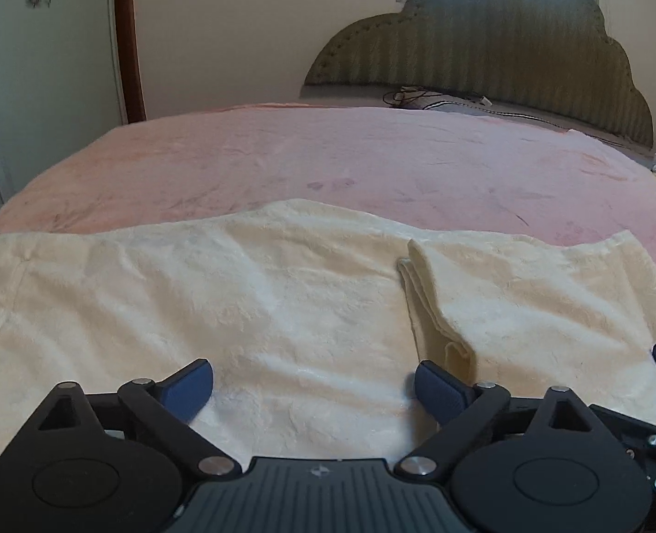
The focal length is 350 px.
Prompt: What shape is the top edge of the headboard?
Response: Curved and scalloped

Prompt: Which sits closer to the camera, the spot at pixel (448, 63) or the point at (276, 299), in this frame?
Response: The point at (276, 299) is closer to the camera.

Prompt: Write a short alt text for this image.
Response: A robot gripper faces a partly folded cream cloth item on a pink-covered bed.

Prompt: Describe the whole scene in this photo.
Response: A bed with a pink cover stands against a pale wall, with a cream cloth item laid over its near side and partly folded over on the right. Behind the bed is a striped headboard, with some dark cables lying in front of it. Black gripper parts with blue pads fill the bottom of the view.

